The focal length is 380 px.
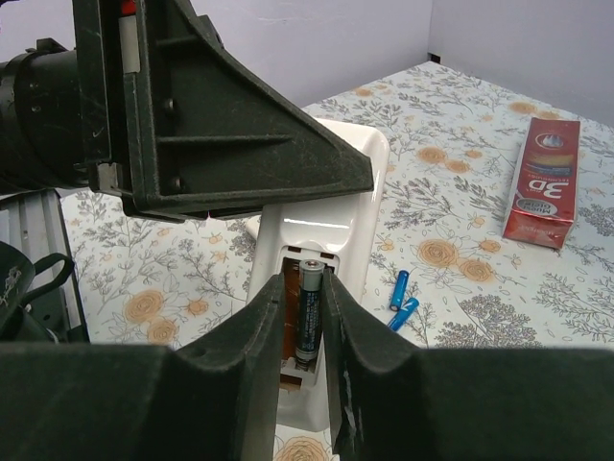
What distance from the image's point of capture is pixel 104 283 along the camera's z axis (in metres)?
0.402

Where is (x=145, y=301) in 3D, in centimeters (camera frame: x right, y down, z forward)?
(-16.4, 6.7, 37.9)

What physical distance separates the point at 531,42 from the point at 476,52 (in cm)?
10.7

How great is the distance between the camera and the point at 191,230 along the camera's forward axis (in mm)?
451

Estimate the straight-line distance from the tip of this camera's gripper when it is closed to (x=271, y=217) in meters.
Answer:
0.031

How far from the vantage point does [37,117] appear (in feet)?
0.482

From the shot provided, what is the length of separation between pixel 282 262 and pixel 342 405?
0.262 feet

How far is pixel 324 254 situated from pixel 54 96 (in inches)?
4.82

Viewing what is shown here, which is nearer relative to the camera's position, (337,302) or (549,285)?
(337,302)

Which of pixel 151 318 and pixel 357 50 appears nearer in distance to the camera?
pixel 151 318

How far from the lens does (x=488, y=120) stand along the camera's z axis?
1.865ft

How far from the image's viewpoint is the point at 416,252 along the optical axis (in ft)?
1.293

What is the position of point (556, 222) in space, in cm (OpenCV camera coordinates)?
(23.8, -1.2, 35.6)

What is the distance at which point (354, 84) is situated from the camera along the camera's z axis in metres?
0.732

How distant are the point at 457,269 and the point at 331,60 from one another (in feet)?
1.542

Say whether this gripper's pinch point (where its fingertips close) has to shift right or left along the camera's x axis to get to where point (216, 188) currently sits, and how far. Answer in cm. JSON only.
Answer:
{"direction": "left", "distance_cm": 3.3}

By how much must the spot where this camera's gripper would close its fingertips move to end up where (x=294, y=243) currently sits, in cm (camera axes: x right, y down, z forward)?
(-0.4, -1.6, 0.3)

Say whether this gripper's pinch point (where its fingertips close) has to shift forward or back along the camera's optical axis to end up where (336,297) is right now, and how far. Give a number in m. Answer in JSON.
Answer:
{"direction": "back", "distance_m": 0.033}

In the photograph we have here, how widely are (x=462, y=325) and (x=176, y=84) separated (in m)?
0.297

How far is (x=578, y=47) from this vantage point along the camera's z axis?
551mm

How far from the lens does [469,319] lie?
333 millimetres

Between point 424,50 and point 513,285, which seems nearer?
point 513,285

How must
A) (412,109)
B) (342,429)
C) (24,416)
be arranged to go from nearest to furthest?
(24,416) → (342,429) → (412,109)

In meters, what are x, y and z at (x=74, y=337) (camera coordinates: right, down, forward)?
(-0.222, 0.098, 0.356)

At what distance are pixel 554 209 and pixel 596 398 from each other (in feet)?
1.324

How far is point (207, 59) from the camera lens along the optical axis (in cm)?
14.4

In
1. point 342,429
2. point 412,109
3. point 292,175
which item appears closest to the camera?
point 342,429
